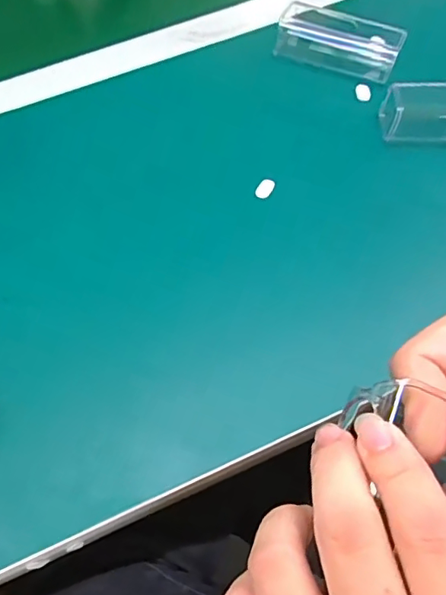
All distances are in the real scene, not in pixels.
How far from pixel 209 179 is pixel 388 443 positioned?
1.170 ft

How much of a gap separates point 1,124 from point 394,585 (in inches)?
16.98

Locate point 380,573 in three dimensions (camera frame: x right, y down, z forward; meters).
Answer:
(0.042, 0.075, 0.131)

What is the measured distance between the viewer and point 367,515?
5.72 inches

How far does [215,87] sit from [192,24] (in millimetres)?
88

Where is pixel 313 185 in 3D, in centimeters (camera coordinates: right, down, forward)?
(7.5, -9.5, 49.2)

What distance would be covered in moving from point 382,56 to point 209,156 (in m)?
0.163

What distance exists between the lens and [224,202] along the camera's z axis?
19.23 inches

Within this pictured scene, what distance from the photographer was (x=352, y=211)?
1.665 ft

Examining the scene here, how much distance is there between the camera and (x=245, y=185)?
48.4 cm

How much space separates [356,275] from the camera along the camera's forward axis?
531 mm

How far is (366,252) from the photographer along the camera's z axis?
0.526 meters

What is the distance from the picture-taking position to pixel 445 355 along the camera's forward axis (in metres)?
0.197

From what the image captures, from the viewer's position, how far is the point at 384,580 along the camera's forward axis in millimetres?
130

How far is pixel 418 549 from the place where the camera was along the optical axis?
13.2 cm

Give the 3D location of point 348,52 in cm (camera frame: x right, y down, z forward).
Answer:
(9.9, -20.2, 49.1)
